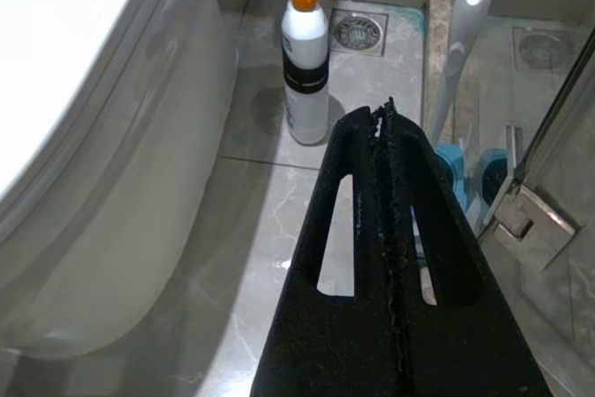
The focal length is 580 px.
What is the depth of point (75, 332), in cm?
60.6
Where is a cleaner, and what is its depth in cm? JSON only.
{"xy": [305, 66], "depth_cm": 74.8}
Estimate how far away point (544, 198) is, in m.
0.452
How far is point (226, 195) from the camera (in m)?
0.848
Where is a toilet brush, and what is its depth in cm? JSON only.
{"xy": [459, 49], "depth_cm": 47.6}
